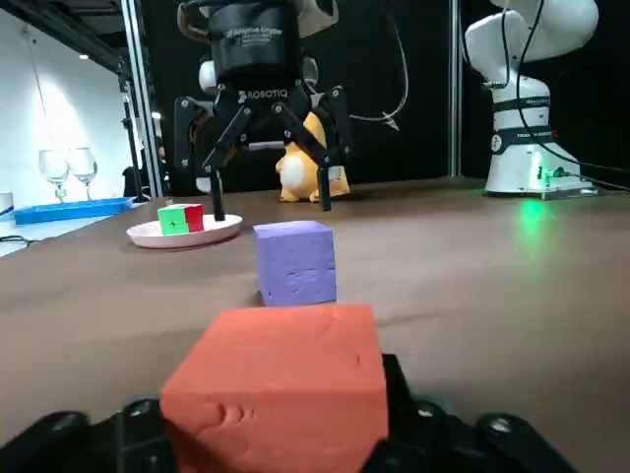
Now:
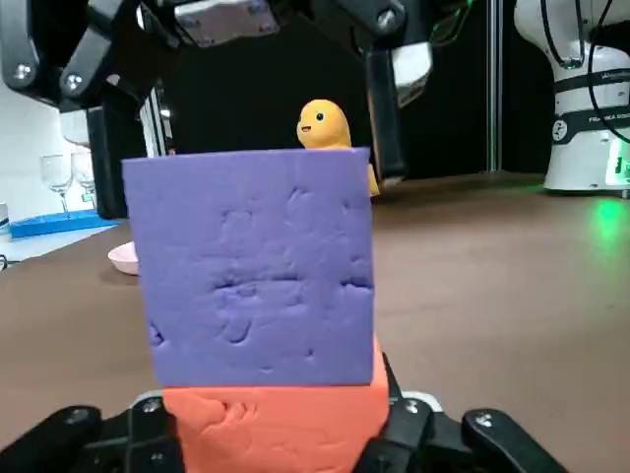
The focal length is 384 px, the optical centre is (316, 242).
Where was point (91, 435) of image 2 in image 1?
on the gripper
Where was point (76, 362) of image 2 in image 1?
[131, 293]
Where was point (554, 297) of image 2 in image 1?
[457, 257]
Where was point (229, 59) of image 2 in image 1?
hidden
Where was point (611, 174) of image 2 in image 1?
[534, 180]
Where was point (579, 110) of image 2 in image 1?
[510, 128]
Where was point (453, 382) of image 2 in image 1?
[378, 295]
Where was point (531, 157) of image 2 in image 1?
[484, 164]
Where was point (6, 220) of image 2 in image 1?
[11, 208]
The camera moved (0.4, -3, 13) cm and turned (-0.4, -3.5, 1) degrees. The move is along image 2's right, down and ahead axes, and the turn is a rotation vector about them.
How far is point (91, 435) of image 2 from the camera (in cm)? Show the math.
In image 1: it moves with the camera, so can't triangulate
Estimated depth ≈ 9.9 cm
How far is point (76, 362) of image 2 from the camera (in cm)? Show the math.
In image 1: (131, 293)
Lens distortion: small
Without the rotation = (131, 293) rotated by (0.4, 3.5, -1) degrees = (160, 292)
Shift in x = 160 − 76 = 84 px
Pixels from centre = 160 − 316 = -156 px
Depth = (focal length × move right − pixels from centre × move ahead) ÷ shift = (384 × 0.4 − (-156) × 13) ÷ 84 = (153.6 − (-2028)) ÷ 84 = 2181.6 ÷ 84 = 26.0 cm
